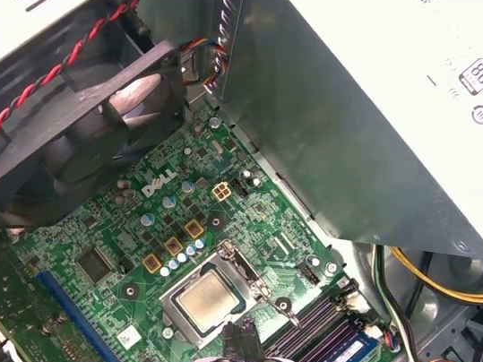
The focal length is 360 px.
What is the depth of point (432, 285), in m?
0.217
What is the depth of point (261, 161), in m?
0.264
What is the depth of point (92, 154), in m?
0.147
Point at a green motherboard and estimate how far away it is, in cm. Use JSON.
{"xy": [133, 258], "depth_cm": 24.5}
